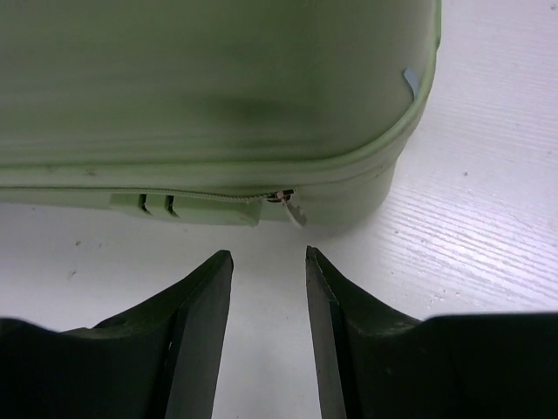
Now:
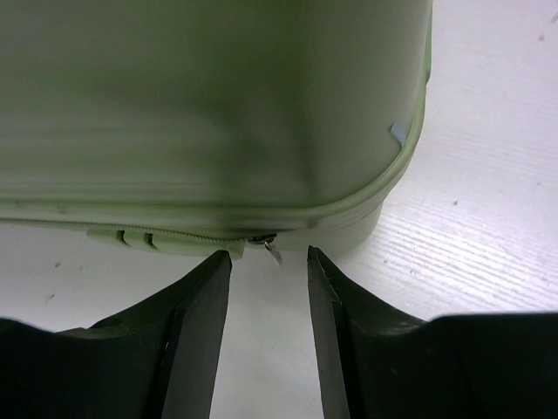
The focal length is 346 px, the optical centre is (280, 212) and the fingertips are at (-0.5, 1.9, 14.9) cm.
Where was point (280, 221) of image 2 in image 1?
[294, 176]
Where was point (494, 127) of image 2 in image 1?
[504, 98]
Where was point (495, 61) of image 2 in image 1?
[505, 33]
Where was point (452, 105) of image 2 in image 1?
[461, 77]
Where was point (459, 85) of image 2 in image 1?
[469, 58]
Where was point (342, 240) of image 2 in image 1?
[355, 204]
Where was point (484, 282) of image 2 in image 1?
[494, 249]
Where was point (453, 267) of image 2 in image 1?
[464, 236]
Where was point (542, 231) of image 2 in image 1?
[553, 199]
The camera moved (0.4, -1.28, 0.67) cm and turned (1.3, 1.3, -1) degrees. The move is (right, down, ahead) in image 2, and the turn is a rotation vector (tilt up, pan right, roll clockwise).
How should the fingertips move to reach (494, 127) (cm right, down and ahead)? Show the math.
Same point in image 1: (504, 98)
Lens distortion: small
With the camera's turn undone = (504, 98) rotated by (-1.3, -1.3, 1) degrees = (493, 112)
Parallax in y = 112 - 127 = -15 px
Pixels from centre = 112 - 212 = -100 px
Depth = (focal length × move down - pixels from centre × move ahead) / parallax = (346 × (-1.28) - (-100) × 0.67) / (-15) = (-442.88 - (-67)) / (-15) = -375.88 / (-15) = 25.1 cm
Right of the camera ≈ 15.8 cm
Down from the camera ≈ -6.2 cm
From the fingertips = (right, down, depth) - fingertips = (15.8, -6.2, 25.1) - (-0.5, 1.9, 14.9) = (16.3, -8.1, 10.2) cm
Would closing now pinch that exact spot? no
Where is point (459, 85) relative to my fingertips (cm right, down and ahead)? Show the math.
Same point in image 1: (469, 58)
Lens distortion: small
With the camera's turn undone = (469, 58) rotated by (-1.3, -1.3, 1) degrees = (460, 72)
Parallax in y = 72 - 85 = -13 px
Pixels from centre = 72 - 212 = -140 px
Depth = (focal length × move down - pixels from centre × move ahead) / parallax = (346 × (-1.28) - (-140) × 0.67) / (-13) = (-442.88 - (-93.8)) / (-13) = -349.08 / (-13) = 26.9 cm
Right of the camera ≈ 14.2 cm
Down from the camera ≈ -9.9 cm
From the fingertips = (right, down, depth) - fingertips = (14.2, -9.9, 26.9) - (-0.5, 1.9, 14.9) = (14.7, -11.8, 12.0) cm
Would closing now pinch that exact spot? no
